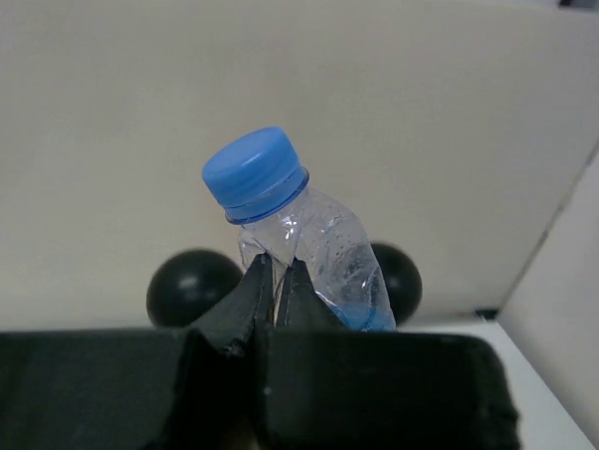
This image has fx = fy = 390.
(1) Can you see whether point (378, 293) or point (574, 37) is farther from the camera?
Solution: Point (574, 37), by depth.
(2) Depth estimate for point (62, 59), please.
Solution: 414 millimetres from the camera.
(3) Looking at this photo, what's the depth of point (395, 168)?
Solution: 574 millimetres.
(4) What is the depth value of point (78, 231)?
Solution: Somewhere near 540 millimetres.
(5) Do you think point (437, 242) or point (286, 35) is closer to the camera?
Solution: Point (286, 35), by the look of it.
